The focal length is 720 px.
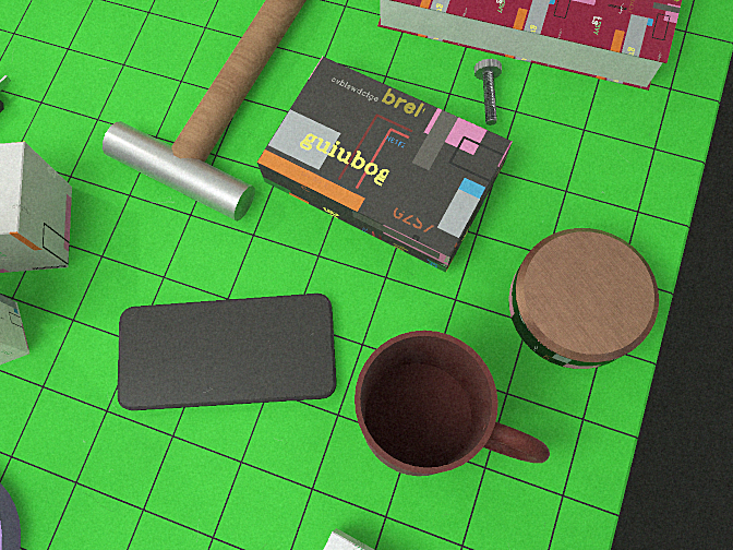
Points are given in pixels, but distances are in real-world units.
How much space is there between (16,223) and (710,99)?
1.542 ft

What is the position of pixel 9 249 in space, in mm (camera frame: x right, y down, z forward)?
(-230, -17, 454)

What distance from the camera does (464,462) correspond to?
14.41 inches

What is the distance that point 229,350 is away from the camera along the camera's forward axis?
0.471 metres

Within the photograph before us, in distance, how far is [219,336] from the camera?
47.4 centimetres

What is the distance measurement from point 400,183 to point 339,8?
6.69 inches

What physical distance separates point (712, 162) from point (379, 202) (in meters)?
0.965

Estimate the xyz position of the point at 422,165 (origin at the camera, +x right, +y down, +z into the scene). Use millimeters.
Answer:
(36, -71, 475)

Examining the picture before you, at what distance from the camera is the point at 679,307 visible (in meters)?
1.172

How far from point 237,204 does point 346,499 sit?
0.203 m

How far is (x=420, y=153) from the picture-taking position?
0.477m

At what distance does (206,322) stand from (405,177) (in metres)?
0.162

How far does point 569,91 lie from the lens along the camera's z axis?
52.6 cm

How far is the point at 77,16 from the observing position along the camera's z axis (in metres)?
0.556

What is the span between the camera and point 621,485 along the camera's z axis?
45.1 cm

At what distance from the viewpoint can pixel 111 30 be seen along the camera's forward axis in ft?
1.810

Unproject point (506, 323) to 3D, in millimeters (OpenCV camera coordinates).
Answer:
(91, 32, 480)

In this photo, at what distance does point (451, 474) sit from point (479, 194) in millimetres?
176
